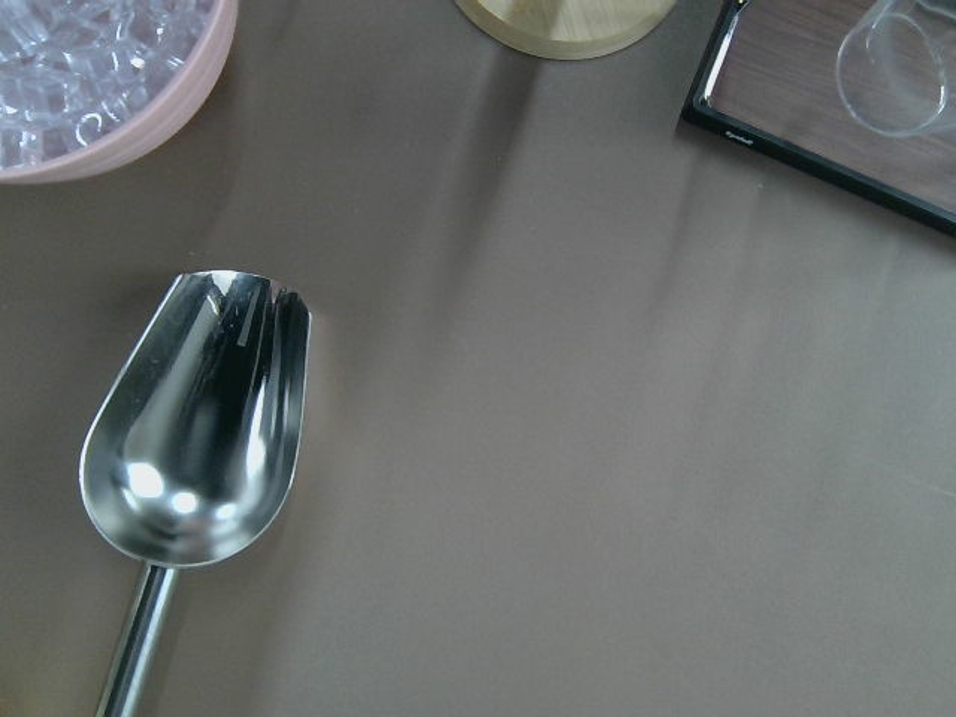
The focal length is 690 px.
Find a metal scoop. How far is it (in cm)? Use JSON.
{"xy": [202, 433], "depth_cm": 33.8}
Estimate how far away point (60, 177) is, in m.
0.288
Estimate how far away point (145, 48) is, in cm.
30.5
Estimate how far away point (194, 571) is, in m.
0.361
